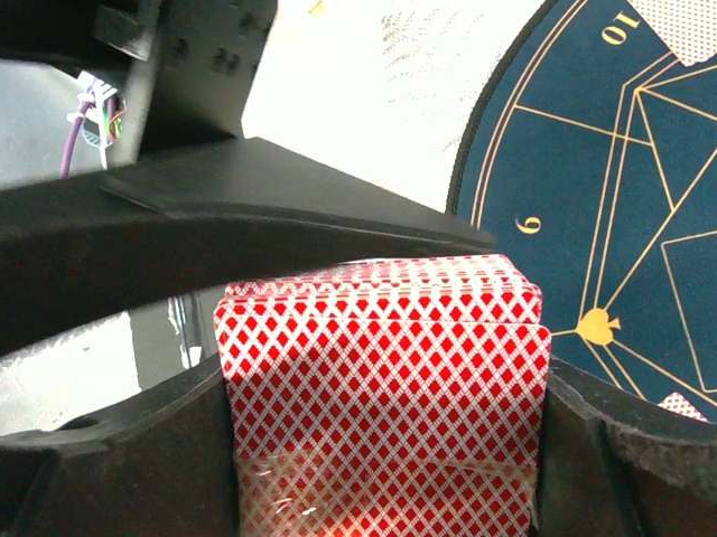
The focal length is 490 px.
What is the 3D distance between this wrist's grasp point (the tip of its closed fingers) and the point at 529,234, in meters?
0.201

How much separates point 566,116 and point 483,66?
0.253 ft

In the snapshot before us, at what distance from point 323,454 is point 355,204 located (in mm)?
57

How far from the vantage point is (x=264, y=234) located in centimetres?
9.8

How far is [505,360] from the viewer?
9.2 cm

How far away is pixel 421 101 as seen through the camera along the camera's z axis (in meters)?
0.373

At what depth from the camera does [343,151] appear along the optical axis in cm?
39.5

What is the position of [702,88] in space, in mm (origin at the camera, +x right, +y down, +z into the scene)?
(213, -112, 286)

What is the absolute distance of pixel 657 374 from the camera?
0.883 ft

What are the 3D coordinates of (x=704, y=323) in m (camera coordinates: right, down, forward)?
(0.198, 0.032, 0.264)

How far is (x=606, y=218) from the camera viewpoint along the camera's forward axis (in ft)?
0.972

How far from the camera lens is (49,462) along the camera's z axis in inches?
1.94

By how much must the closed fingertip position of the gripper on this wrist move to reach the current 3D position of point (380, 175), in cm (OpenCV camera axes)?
(0.9, -9.2, 22.7)

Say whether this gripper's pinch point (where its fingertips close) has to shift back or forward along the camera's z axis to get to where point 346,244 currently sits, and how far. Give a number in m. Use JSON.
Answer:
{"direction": "back", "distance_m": 0.044}

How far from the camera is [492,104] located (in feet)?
1.126

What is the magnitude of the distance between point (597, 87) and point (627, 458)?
12.51 inches

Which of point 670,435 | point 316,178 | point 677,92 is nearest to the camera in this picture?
point 670,435

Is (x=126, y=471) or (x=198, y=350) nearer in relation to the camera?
(x=126, y=471)

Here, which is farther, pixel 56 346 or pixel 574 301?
pixel 56 346

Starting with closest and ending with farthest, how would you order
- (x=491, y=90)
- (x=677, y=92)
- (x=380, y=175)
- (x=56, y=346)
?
(x=677, y=92) → (x=491, y=90) → (x=380, y=175) → (x=56, y=346)

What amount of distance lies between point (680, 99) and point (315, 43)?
0.291 m

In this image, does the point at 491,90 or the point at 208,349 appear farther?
the point at 208,349

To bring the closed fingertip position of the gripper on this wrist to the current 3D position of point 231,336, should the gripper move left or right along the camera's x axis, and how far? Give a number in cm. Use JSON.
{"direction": "left", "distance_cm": 3.3}

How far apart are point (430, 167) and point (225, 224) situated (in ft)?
0.935

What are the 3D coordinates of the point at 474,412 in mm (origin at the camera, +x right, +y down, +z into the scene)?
(23, 29, 95)

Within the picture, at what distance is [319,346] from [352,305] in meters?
0.010

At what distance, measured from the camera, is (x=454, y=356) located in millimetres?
93
